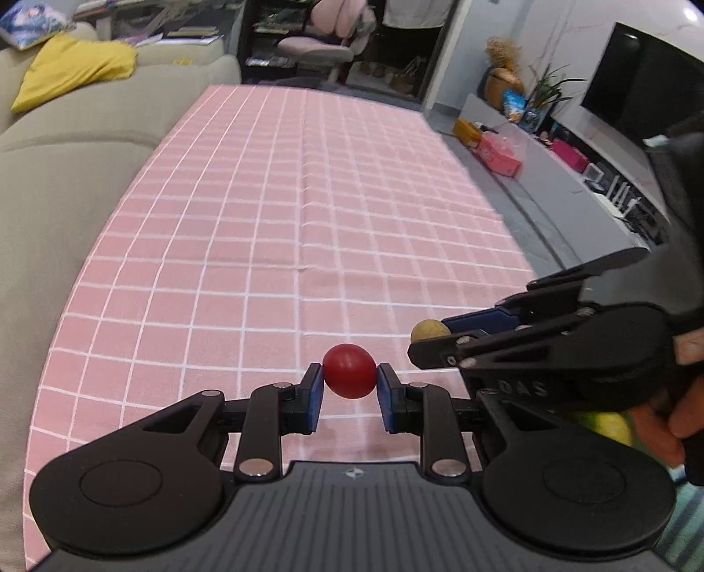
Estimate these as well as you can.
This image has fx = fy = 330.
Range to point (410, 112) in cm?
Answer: 84.8 centimetres
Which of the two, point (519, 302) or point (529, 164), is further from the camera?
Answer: point (529, 164)
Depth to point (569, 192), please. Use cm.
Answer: 141.3 centimetres
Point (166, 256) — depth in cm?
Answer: 29.5 centimetres
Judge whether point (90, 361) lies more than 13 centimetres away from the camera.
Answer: yep
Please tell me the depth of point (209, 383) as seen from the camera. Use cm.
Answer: 22.7 centimetres
